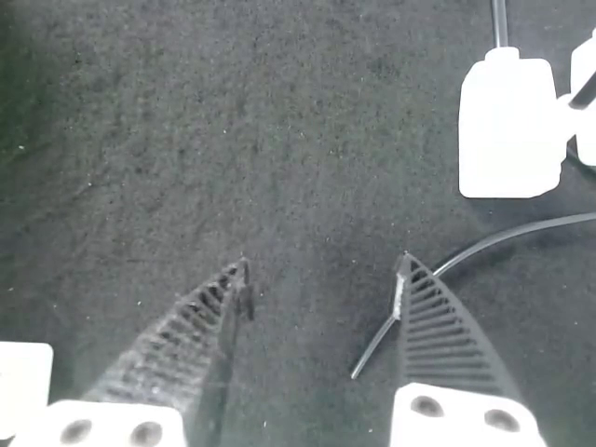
distance from camera to the spot at [63, 107]?
1: 0.09m 2: 0.18m 3: 0.04m
2: 0.18m
For this image, determine the depth of the spot at [494, 263].
1: 0.06m 2: 0.10m 3: 0.04m 4: 0.16m
4: 0.16m
How far apart, point to point, are the spot at [275, 244] and the spot at [90, 258]?
1: 0.14m 2: 0.07m
2: 0.07m
Tell me the distance between the camera and the spot at [275, 244].
1: 0.33m 2: 0.17m
2: 0.17m
distance from camera to the spot at [191, 38]?
1: 0.28m 2: 0.44m 3: 0.11m 4: 0.18m
4: 0.18m
If I'm looking through this camera, how far away is the spot at [551, 333]?
1: 0.24m 2: 0.16m 3: 0.07m 4: 0.10m
2: 0.16m
What's the depth of the spot at [95, 405] in this frame?
1: 0.04m 2: 0.08m
2: 0.08m
What is the depth value of the spot at [90, 258]?
1: 0.05m 2: 0.17m 3: 0.02m 4: 0.09m
2: 0.17m
